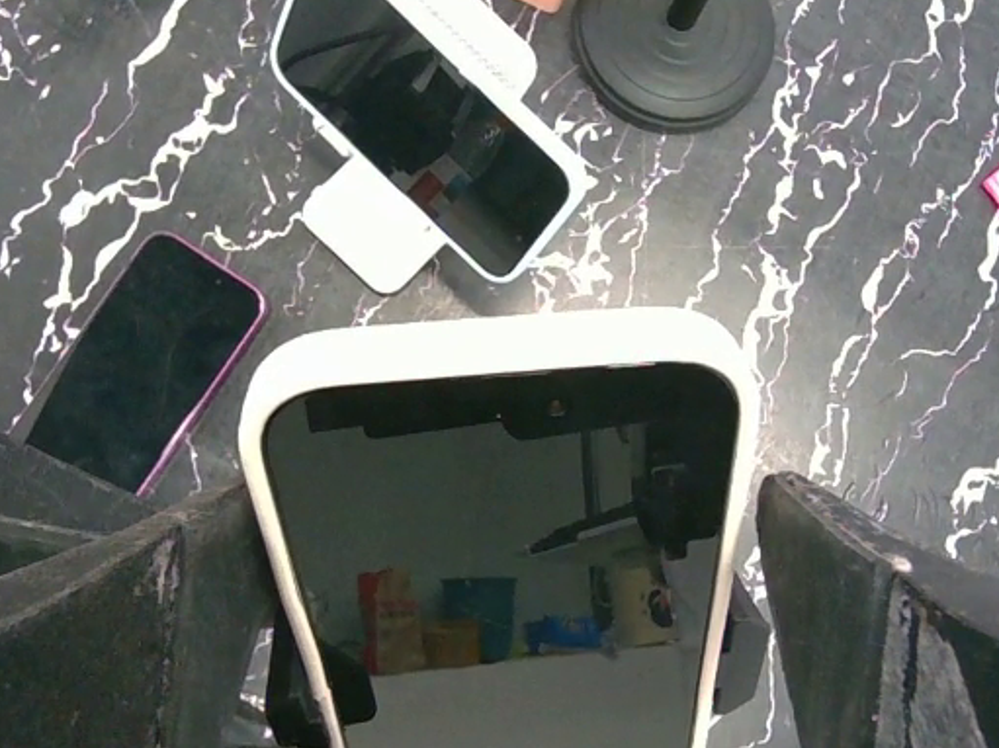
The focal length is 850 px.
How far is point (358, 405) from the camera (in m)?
0.117
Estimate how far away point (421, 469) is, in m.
0.124
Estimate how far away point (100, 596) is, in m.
0.090
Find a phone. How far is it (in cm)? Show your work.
Location: (171, 331)
Opposite edges: (85, 328), (204, 407)
Span in pixels = sqrt((204 - 85)^2 + (407 - 328)^2) = 143 px
Real span ≈ 7.2 cm
Distance = focal length * real span / span in pixels = 850 * 7.2 / 143 = 42.8 cm
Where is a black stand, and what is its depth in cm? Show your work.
Location: (671, 30)
Opposite edges: (573, 38), (771, 14)
Span in pixels = sqrt((771 - 573)^2 + (38 - 14)^2) = 199 px
Real span ≈ 11.0 cm
Distance = focal length * real span / span in pixels = 850 * 11.0 / 199 = 47.0 cm
